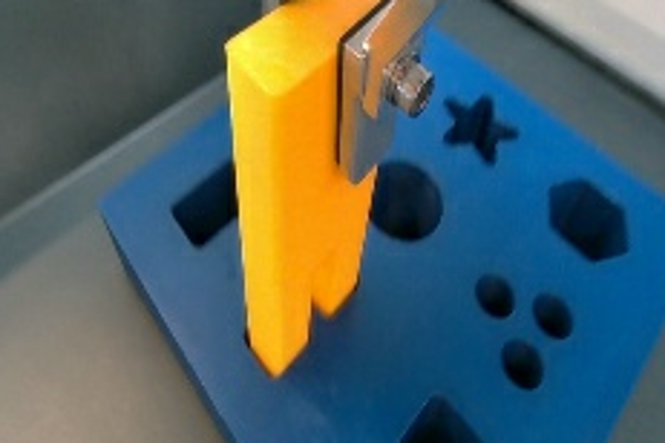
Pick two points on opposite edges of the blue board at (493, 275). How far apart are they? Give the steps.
Physical span ≈ 23.9 cm
Edge pixels: (228, 433), (644, 187)
Span in pixels = √((644 − 228)² + (433 − 187)²) = 483 px
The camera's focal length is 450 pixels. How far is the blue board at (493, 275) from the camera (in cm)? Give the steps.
Depth = focal length × physical span / span in pixels = 450 × 23.9 / 483 = 22.3 cm
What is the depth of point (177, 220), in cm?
24.4
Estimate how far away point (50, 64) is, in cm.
28.3
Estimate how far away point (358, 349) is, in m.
0.200
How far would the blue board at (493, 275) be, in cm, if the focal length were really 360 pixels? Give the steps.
Depth = focal length × physical span / span in pixels = 360 × 23.9 / 483 = 17.8 cm
